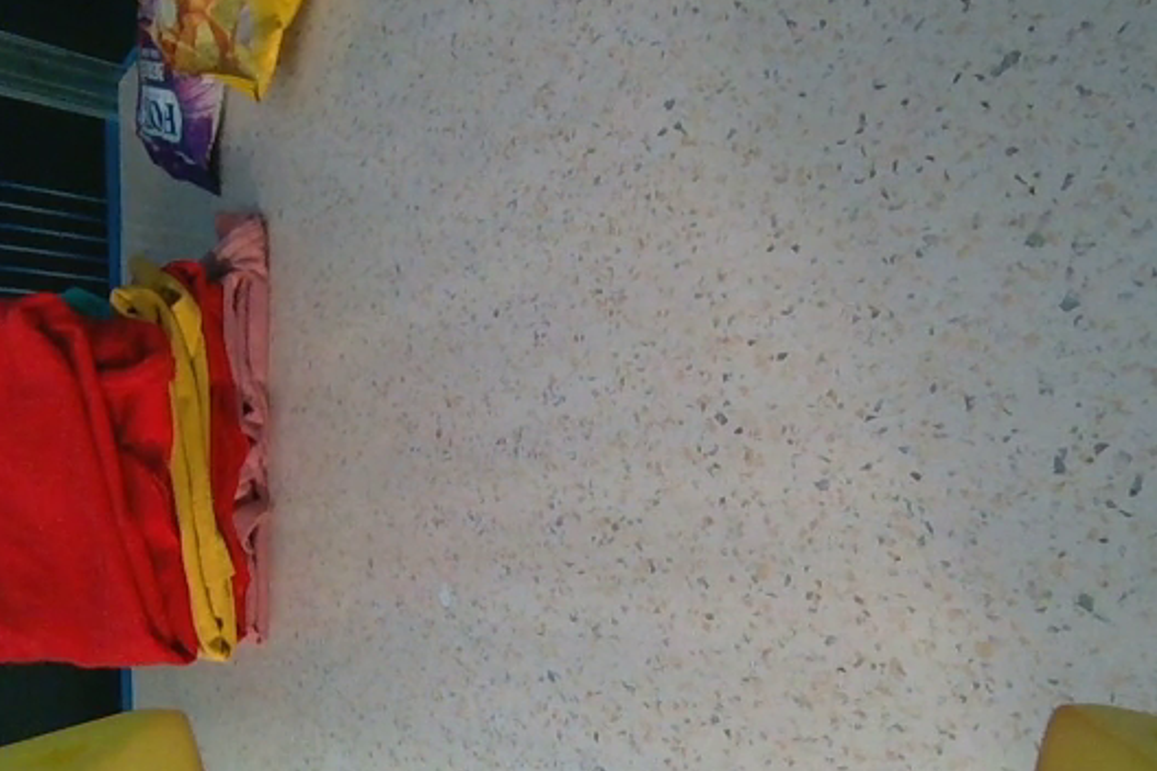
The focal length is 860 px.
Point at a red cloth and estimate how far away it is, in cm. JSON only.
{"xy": [38, 522], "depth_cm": 43.5}
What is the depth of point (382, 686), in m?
0.407
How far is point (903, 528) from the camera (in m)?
0.222
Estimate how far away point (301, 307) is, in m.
0.471
